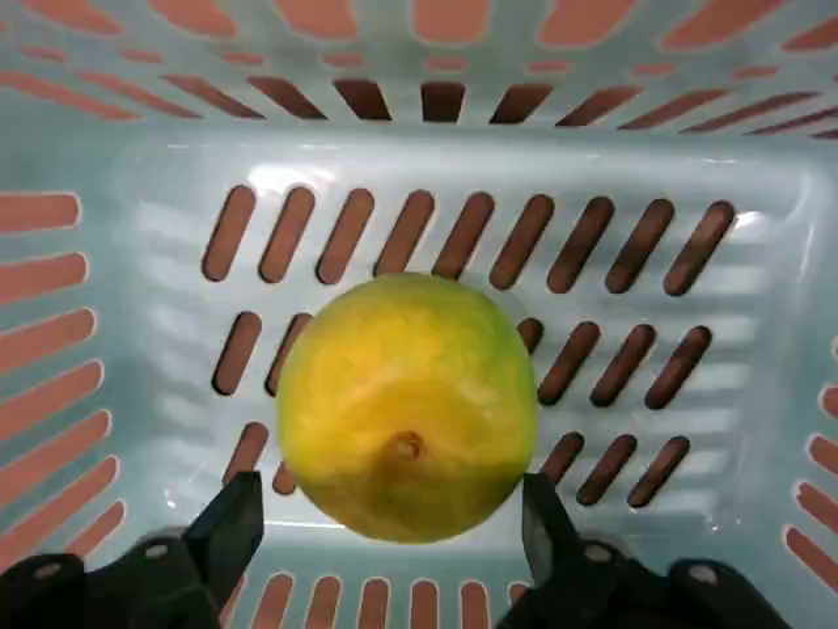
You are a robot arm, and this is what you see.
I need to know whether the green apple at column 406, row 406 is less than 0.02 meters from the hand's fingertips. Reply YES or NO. NO
